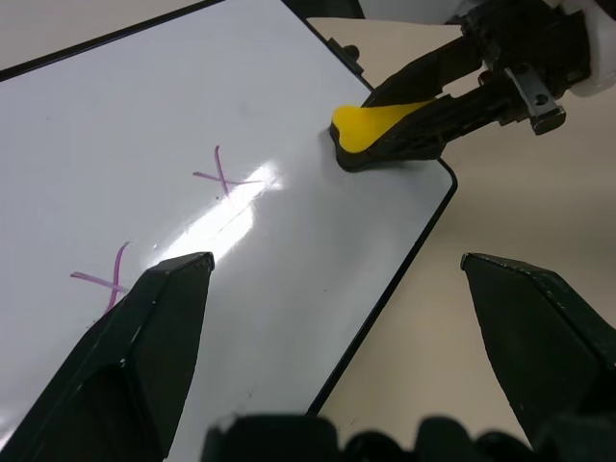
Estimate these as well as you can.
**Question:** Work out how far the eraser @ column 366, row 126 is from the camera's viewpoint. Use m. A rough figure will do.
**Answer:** 0.22 m

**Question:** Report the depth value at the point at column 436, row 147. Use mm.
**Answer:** 213 mm

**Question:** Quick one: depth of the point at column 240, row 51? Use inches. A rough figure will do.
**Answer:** 9 in

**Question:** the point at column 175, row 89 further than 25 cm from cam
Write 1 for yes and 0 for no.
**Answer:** 0

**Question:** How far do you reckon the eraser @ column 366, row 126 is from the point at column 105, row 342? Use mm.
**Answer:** 190 mm

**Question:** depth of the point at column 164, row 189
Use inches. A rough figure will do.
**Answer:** 7 in

